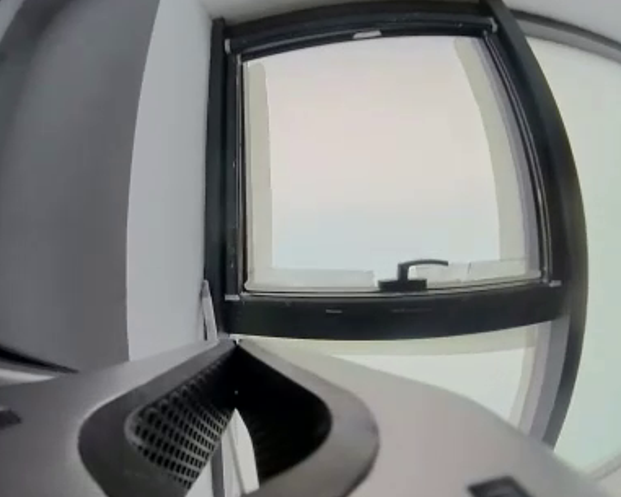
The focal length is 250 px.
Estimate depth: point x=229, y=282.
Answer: 0.568 m
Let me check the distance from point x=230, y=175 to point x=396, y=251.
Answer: 0.450 m
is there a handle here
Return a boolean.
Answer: True
